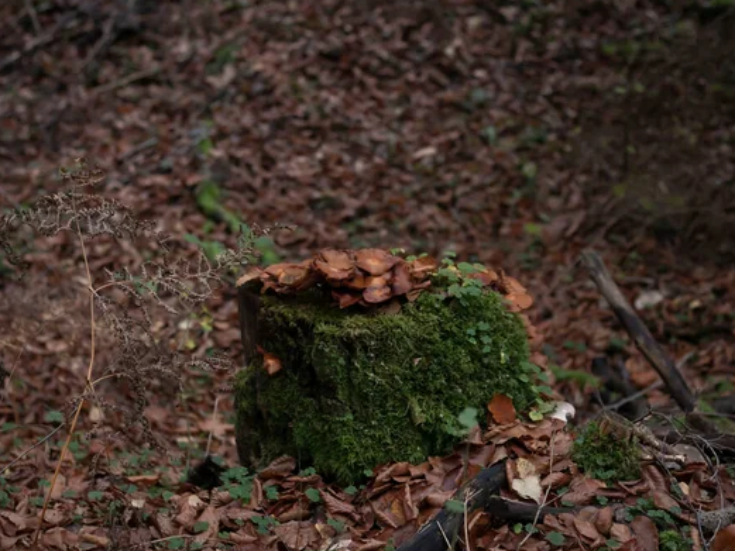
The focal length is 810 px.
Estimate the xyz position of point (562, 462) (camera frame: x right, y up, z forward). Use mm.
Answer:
(787, -758, 3267)

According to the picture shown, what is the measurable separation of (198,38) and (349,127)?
2409 millimetres

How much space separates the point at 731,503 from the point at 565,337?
11.3ft

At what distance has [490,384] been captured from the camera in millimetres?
3493

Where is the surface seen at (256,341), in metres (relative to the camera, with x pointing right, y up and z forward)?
(-0.50, -0.30, 3.64)

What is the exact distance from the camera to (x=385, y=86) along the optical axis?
9.43m

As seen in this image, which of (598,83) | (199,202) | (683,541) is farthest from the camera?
(598,83)

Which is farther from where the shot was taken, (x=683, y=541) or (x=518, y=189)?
(x=518, y=189)

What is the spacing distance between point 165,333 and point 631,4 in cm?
754

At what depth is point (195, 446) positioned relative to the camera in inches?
201

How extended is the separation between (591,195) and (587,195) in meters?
0.04

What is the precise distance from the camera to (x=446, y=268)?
3.62 m

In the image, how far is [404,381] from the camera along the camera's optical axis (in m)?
3.36

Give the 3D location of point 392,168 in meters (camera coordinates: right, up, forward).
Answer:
(0.27, 1.12, 8.44)

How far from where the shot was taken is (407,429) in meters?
3.37

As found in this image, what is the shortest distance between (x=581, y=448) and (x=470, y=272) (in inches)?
35.7

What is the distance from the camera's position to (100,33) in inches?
386

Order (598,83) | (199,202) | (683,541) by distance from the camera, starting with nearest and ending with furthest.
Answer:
(683,541)
(199,202)
(598,83)

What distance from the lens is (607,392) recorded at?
5.70 meters

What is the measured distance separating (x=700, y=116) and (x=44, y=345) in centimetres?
673

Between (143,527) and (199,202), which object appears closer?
(143,527)

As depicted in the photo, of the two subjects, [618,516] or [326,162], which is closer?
[618,516]

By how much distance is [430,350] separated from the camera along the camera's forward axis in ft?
11.1
